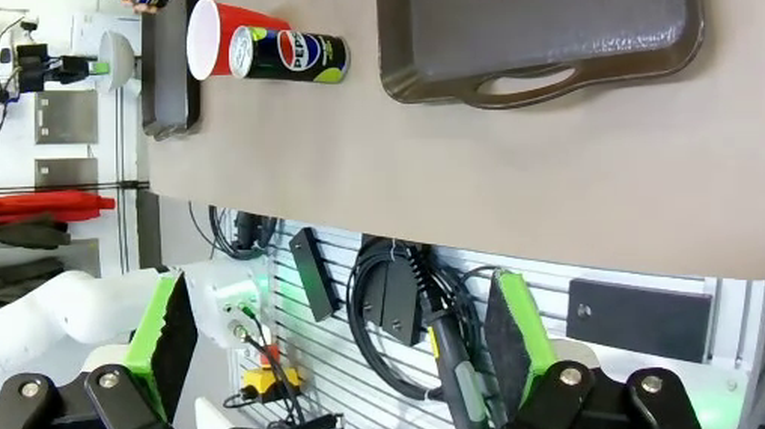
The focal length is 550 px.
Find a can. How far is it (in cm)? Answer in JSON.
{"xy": [259, 51], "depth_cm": 50.7}
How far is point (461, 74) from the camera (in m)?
0.440
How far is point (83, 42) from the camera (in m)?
3.557
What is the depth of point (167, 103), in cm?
102.9
